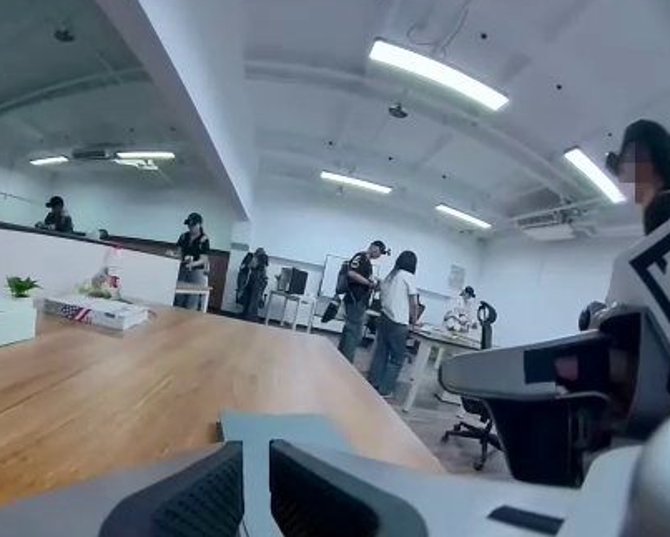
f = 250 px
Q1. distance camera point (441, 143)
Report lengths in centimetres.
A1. 384.6 cm

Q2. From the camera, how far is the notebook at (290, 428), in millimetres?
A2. 253 mm

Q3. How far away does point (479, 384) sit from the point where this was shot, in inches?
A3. 5.5 in

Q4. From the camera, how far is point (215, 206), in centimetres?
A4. 475.6 cm

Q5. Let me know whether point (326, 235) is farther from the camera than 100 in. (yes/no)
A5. yes

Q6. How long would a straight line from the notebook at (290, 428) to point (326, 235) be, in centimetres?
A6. 517.4 cm

